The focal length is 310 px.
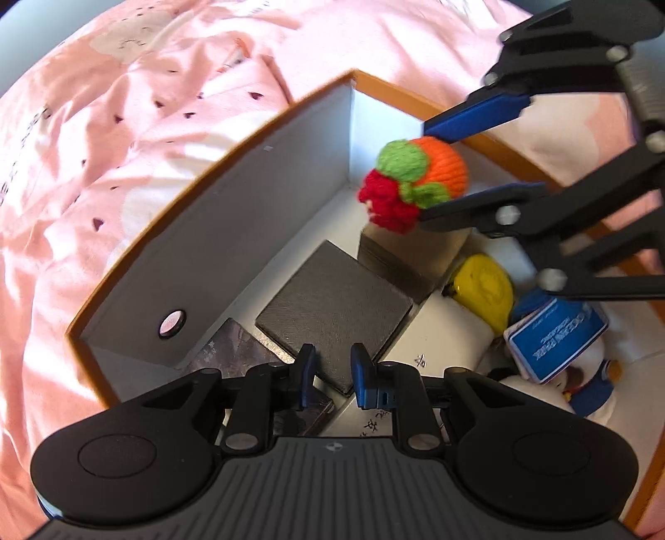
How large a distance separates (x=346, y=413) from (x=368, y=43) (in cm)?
29.6

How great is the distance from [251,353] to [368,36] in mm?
284

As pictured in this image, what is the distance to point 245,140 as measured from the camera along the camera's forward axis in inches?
5.30

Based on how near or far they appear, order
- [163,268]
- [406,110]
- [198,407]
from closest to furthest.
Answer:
[198,407] < [163,268] < [406,110]

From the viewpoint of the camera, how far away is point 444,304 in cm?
19.5

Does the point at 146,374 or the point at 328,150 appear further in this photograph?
the point at 328,150

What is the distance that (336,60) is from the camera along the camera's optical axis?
0.769 feet

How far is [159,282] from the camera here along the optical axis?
140 millimetres

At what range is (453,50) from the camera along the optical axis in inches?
7.91

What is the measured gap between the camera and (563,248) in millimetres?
80

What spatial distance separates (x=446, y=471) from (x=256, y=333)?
0.588 ft

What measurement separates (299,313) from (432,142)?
124 mm

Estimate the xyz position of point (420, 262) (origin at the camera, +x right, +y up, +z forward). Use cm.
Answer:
(5.5, 1.0, 19.0)

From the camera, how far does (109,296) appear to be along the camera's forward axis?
0.112 meters

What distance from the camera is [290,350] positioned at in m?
0.182

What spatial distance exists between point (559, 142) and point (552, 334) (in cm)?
14.9

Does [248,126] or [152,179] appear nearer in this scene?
[152,179]

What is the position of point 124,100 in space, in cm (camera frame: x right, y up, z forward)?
(-26.0, 22.1, 27.4)

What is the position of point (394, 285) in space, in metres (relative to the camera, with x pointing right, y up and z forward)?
(0.042, -0.005, 0.210)

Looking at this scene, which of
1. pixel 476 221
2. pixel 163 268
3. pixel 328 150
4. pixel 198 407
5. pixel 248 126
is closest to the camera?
pixel 198 407

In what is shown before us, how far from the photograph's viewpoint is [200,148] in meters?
0.238

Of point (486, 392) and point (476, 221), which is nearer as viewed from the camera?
point (486, 392)

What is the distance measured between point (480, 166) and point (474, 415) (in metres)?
0.144
